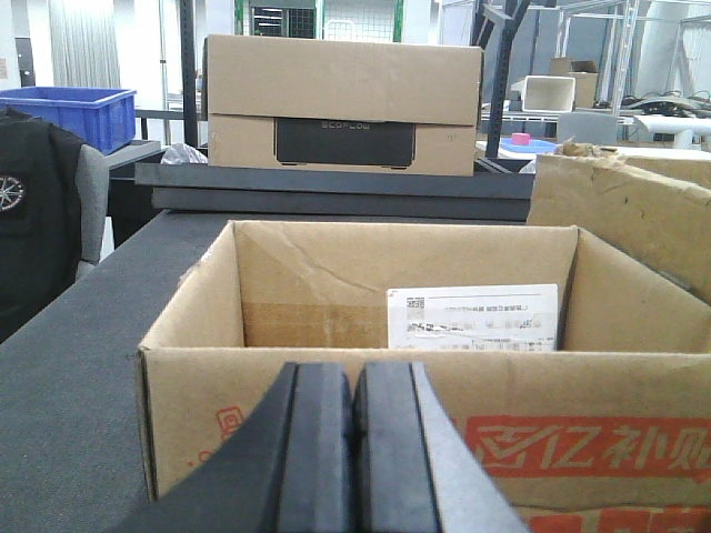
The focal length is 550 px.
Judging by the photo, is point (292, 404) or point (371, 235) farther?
point (371, 235)

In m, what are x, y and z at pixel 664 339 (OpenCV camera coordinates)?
(0.160, 0.049, 0.276)

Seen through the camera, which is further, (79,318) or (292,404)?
(79,318)

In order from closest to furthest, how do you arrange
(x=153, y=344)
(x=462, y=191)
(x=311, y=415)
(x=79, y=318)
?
(x=311, y=415)
(x=153, y=344)
(x=79, y=318)
(x=462, y=191)

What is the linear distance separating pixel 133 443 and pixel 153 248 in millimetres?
432

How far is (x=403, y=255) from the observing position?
345mm

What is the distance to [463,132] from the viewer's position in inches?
39.99

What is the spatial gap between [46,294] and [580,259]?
1.044 m

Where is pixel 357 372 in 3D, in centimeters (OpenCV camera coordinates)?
(0.5, 4.9, 20.7)

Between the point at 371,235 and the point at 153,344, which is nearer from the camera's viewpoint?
the point at 153,344

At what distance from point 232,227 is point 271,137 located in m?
0.695

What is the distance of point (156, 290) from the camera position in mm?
636

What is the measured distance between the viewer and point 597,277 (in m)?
0.334

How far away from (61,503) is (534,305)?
0.992 ft

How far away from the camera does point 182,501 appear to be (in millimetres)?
66

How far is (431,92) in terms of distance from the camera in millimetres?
992

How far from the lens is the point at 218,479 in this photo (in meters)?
0.071

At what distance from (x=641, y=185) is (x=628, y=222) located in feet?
0.076

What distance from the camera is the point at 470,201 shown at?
0.949 metres

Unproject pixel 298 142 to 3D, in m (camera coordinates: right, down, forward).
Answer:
(-0.082, -0.182, 1.014)

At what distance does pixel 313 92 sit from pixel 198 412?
32.92 inches

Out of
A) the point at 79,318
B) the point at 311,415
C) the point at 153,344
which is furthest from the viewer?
the point at 79,318

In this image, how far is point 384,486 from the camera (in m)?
0.070
